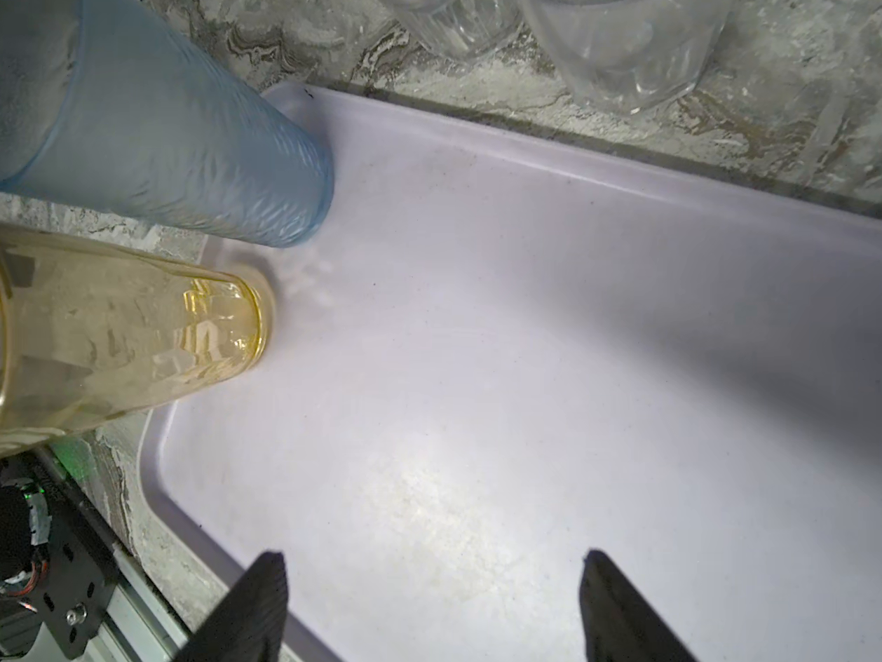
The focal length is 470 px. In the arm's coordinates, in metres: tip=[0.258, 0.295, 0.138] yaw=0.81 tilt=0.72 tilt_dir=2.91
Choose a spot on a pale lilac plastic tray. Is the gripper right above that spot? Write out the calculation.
Pale lilac plastic tray: at (798, 402)
Where the gripper would land: (552, 476)
Offset right in the picture: about 0.092 m
Offset up in the picture: about 0.032 m
Picture right, in the arm's axes = (cos(yaw), sin(yaw)) = (cos(0.81), sin(0.81)) = (0.689, 0.724)
Picture up, in the arm's axes = (-sin(yaw), cos(yaw)) = (-0.724, 0.689)
Move = offset right * picture right + offset up * picture up = 0.092 * (0.689, 0.724) + 0.032 * (-0.724, 0.689) = (0.040, 0.089) m
Target = tip + move = (0.258, 0.295) + (0.040, 0.089) = (0.298, 0.384) m
Length of the move = sqrt(0.040^2 + 0.089^2) = 0.098 m
Lined up (within 0.02 m)? 0.098 >= 0.02, so no
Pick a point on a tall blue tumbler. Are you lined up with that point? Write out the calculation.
Tall blue tumbler: at (106, 118)
Where the gripper would land: (552, 476)
Offset right in the picture: about -0.122 m
Offset up in the picture: about 0.120 m
Picture right, in the arm's axes = (cos(yaw), sin(yaw)) = (cos(0.81), sin(0.81)) = (0.689, 0.724)
Picture up, in the arm's axes = (-sin(yaw), cos(yaw)) = (-0.724, 0.689)
Move = offset right * picture right + offset up * picture up = -0.122 * (0.689, 0.724) + 0.120 * (-0.724, 0.689) = (-0.171, -0.006) m
Target = tip + move = (0.258, 0.295) + (-0.171, -0.006) = (0.087, 0.289) m
Length of the move = sqrt((-0.171)^2 + (-0.006)^2) = 0.171 m
Lined up (within 0.02 m)? 0.171 >= 0.02, so no
